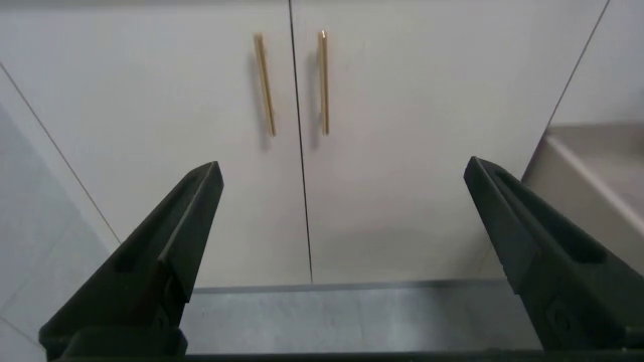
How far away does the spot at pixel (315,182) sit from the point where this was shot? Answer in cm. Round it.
around 58 cm
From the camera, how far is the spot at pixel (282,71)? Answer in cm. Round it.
around 44 cm
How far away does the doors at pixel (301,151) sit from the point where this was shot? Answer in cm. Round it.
around 54 cm
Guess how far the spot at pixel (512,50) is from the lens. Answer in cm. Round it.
around 44 cm
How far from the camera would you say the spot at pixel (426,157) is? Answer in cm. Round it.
around 56 cm
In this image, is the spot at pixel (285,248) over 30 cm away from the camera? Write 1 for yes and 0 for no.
1
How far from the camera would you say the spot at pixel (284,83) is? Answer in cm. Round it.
around 46 cm
